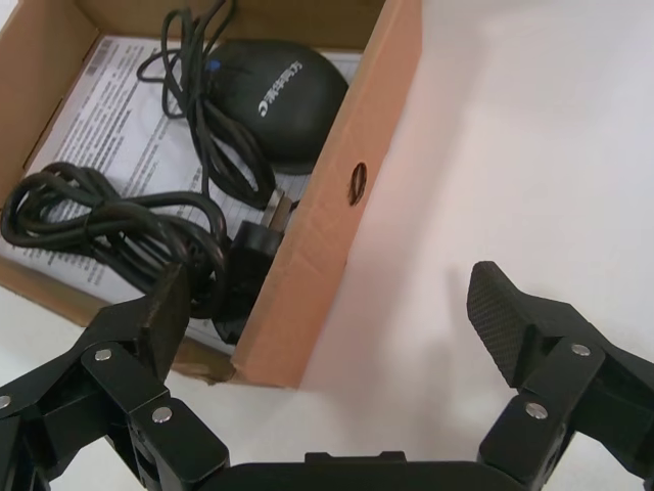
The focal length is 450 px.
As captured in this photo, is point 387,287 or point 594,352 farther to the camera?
point 387,287

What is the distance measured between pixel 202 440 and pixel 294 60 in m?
0.17

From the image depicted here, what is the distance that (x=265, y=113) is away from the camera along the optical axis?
7.66 inches

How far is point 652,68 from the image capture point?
18.4 centimetres

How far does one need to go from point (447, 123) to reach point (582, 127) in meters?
0.05

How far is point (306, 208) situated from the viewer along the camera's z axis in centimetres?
15.1

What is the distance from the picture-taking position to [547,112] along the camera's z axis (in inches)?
7.56

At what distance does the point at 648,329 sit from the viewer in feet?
0.52

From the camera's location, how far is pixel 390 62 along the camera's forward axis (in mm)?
182

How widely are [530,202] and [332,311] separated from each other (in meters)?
0.09

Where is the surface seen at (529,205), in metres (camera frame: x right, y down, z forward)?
(0.081, -0.016, 0.184)

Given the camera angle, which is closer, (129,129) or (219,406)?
(219,406)

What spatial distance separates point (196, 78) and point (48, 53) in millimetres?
140

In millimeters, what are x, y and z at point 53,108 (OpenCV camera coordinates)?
(-182, -91, 286)

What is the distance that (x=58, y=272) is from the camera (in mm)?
250

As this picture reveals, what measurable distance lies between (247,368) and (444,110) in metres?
0.14

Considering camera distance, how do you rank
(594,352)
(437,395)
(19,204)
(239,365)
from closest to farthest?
1. (594,352)
2. (239,365)
3. (437,395)
4. (19,204)

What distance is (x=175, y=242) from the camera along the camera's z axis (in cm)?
17.4

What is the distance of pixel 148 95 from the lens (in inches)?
10.60

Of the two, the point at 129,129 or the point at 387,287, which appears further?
the point at 129,129

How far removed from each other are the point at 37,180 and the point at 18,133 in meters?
0.07

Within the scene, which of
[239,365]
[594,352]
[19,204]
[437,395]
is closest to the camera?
[594,352]

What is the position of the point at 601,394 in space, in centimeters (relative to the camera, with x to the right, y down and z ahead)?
(5.9, 3.2, 9.8)
